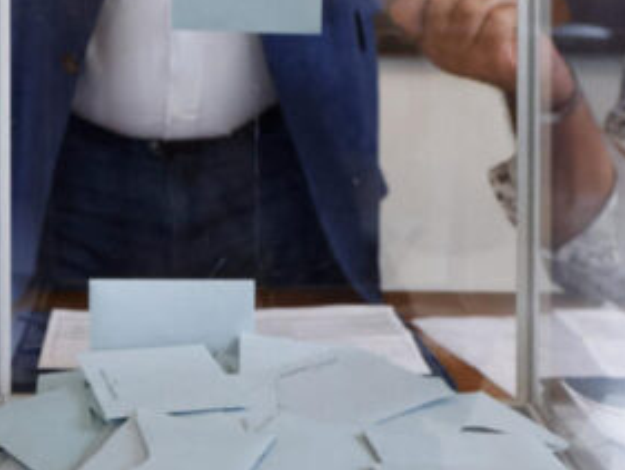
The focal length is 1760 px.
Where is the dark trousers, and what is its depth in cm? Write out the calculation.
Location: (183, 210)
Endpoints: (47, 206), (314, 214)
Size in the image = sqrt((314 - 47)^2 + (214 - 206)^2) = 267 px
Real size ≈ 35.9 cm
Distance = focal length * real size / size in the image = 1760 * 35.9 / 267 = 236.6 cm
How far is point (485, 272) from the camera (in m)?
2.45
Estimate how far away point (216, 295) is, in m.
2.36
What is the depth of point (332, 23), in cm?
233.3
